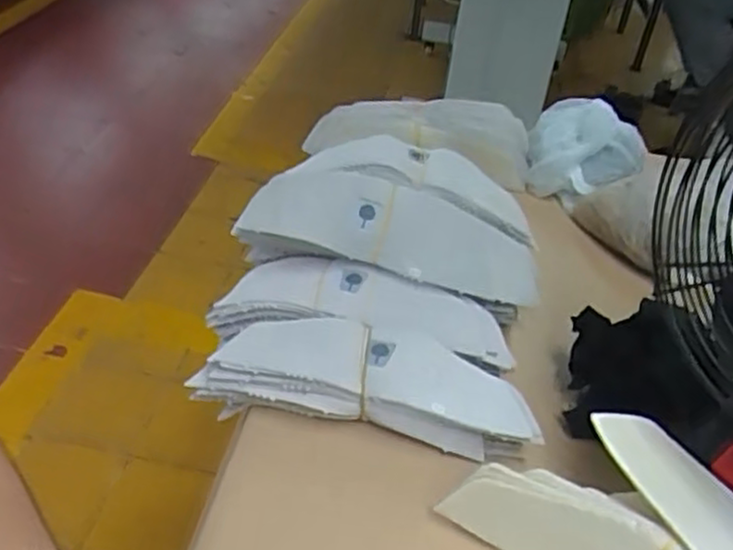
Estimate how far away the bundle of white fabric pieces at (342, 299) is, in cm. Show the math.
Edge pixels: (207, 314), (508, 348)
Physical size ≈ 21.7 cm
Apparent size = √((508 − 207)² + (348 − 314)²) = 303 px
Focal length ≈ 730 px
Distance = focal length × physical size ÷ apparent size = 730 × 21.7 ÷ 303 = 52.3 cm
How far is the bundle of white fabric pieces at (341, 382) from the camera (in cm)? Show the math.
Edge pixels: (185, 382), (543, 441)
Physical size ≈ 23.6 cm
Apparent size = √((543 − 185)² + (441 − 382)²) = 363 px
Distance = focal length × physical size ÷ apparent size = 730 × 23.6 ÷ 363 = 47.5 cm
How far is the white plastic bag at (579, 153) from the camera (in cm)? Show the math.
Edge pixels: (528, 151), (647, 151)
Physical size ≈ 11.8 cm
Apparent size = 647 − 528 = 119 px
Distance = focal length × physical size ÷ apparent size = 730 × 11.8 ÷ 119 = 72.4 cm
